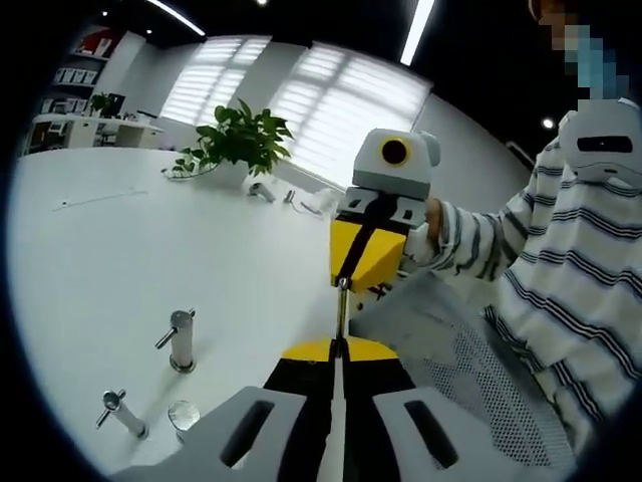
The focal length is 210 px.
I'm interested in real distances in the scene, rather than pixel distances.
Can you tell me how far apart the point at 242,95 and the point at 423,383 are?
3.280m

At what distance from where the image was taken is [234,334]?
0.213 m

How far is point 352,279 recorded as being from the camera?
10.6 cm

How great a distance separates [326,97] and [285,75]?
2.301 ft

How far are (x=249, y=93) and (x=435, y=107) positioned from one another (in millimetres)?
2442

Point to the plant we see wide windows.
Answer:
[321,110]

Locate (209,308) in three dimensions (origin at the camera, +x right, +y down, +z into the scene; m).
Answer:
(-0.159, 0.079, 0.225)

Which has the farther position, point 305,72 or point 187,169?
point 305,72

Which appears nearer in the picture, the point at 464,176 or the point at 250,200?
the point at 250,200

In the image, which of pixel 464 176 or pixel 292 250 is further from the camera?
pixel 464 176

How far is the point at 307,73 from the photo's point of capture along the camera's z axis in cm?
207.1

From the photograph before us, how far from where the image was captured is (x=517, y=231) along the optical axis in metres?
0.261

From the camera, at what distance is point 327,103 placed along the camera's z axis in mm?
2175

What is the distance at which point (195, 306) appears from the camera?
0.212 m

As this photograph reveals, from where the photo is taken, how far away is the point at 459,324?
226mm

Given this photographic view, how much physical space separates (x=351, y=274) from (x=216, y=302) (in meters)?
0.216

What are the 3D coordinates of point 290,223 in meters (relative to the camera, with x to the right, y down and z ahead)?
(-0.160, -0.079, 0.741)

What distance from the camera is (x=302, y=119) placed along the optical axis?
224.4 centimetres
